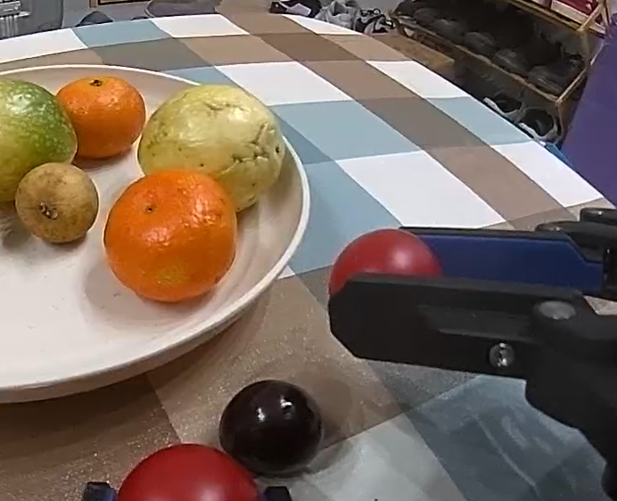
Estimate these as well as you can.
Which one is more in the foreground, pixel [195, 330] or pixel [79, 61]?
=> pixel [195, 330]
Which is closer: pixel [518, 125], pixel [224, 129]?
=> pixel [224, 129]
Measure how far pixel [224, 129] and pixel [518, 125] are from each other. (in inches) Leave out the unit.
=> 57.3
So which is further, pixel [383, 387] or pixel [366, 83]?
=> pixel [366, 83]
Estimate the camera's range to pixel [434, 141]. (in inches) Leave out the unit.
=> 12.7
